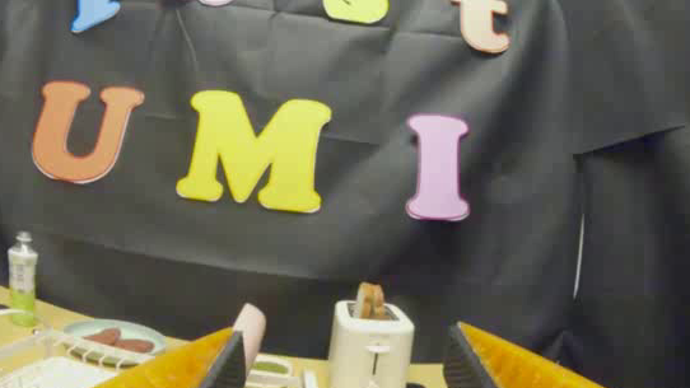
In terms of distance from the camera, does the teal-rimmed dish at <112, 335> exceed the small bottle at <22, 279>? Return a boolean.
True

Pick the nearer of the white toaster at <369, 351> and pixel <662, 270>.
The white toaster at <369, 351>

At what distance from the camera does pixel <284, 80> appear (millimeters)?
Roughly 1007 mm

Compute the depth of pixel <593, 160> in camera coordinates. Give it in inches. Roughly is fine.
Roughly 38 in

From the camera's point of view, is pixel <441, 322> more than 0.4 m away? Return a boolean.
True

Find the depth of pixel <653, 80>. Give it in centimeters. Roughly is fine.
Roughly 75 cm

